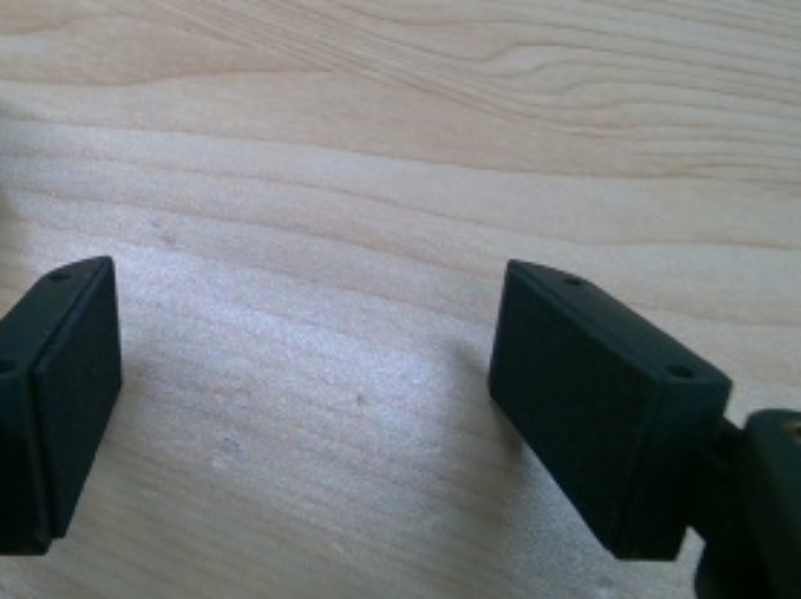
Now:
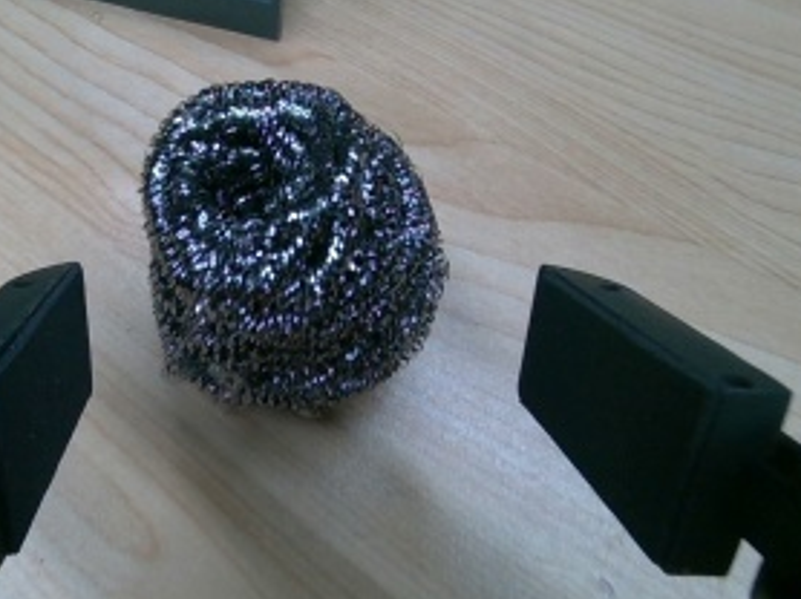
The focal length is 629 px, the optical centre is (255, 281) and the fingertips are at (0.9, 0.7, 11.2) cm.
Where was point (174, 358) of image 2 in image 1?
out of view
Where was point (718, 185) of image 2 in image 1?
[348, 12]
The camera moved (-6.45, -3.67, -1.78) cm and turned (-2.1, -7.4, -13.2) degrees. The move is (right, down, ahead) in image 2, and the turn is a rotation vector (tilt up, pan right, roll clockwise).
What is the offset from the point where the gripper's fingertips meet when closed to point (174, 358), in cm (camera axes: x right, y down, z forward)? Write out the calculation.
Match in image 1: out of view, so can't triangulate
Estimated depth ~ 12.0 cm
Right of the camera = (x - centre x) * depth / focal length = (174 - 255) * 12.0 / 629 = -1.5 cm
Down from the camera = (y - centre y) * depth / focal length = (358 - 281) * 12.0 / 629 = 1.5 cm
From the fingertips = (right, down, depth) - fingertips = (-1.5, 1.5, 12.0) - (0.9, 0.7, 11.2) = (-2.4, 0.8, 0.8) cm
Between the fingers? maybe
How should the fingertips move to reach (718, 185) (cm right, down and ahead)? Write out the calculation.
Match in image 1: (348, 12)
Lens distortion: small
Corrected for the turn = (348, 12) rotated by (2.1, 7.4, 13.2) degrees = (500, 14)
Parallax in x = 500 - 718 = -218 px
Pixels from centre = 500 - 255 = 245 px
Depth = (focal length * move right - pixels from centre * move ahead) / parallax = (629 * (-6.45) - 245 * (-1.78)) / (-218) = (-4057.05 - (-436.1)) / (-218) = -3620.95 / (-218) = 16.6 cm
Right of the camera ~ 12.4 cm
Down from the camera ~ -2.6 cm
From the fingertips = (right, down, depth) - fingertips = (12.4, -2.6, 16.6) - (0.9, 0.7, 11.2) = (11.5, -3.3, 5.4) cm
Between the fingers? no
